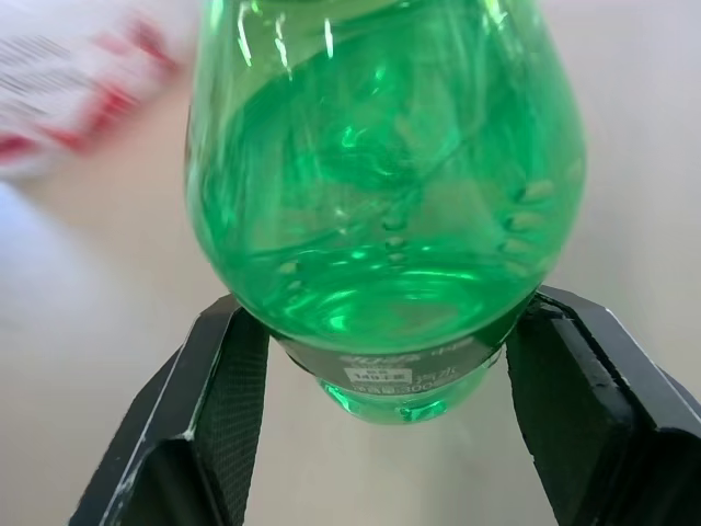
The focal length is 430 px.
In this image, the depth of the spot at 242,300 is roughly 7.8 cm.
Measured from the camera, the spot at 441,346 is 6.4 cm away.
The estimated distance from the spot at 242,300 to the spot at 221,410 is 2.0 cm.
distance from the spot at 174,362 to the spot at 225,307 is roughly 1.4 cm
